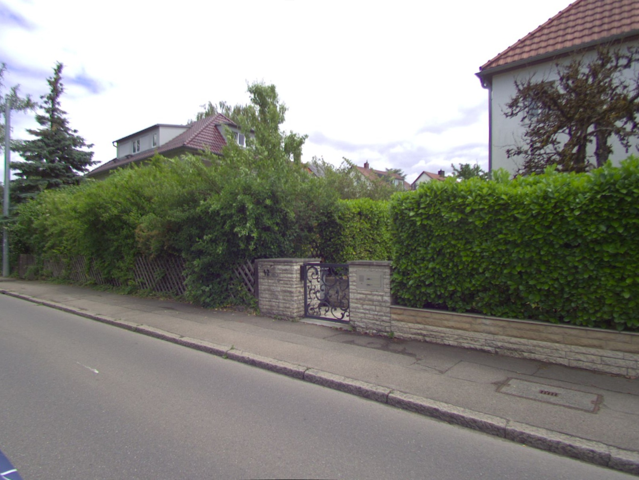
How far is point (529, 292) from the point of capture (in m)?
5.01

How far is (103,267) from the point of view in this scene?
12.8 metres

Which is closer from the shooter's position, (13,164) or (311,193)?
(311,193)

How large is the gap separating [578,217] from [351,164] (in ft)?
51.1

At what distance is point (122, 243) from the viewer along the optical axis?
458 inches

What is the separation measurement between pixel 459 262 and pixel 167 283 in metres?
7.82

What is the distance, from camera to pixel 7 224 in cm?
1922

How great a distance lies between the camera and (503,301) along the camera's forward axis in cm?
533

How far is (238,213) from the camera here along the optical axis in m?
8.07

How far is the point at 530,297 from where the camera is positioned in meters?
5.04

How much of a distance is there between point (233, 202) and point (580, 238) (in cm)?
584

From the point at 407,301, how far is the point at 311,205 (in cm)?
412

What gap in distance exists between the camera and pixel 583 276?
4622mm

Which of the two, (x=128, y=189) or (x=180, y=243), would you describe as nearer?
(x=180, y=243)

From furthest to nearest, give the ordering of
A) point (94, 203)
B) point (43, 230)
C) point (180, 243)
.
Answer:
point (43, 230) > point (94, 203) > point (180, 243)

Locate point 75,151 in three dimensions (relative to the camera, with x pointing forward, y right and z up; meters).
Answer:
(21.99, -14.03, 4.93)

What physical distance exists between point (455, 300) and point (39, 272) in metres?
17.8

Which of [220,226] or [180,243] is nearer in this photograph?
[220,226]

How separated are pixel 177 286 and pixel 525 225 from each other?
26.9 feet

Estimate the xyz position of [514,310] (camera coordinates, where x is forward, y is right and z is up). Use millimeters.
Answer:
(5273, 2471, -876)

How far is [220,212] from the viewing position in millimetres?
8034

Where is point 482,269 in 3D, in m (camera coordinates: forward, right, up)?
(5.37, 2.11, -0.38)

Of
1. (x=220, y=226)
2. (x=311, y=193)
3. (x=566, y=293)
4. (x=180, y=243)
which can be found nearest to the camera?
(x=566, y=293)
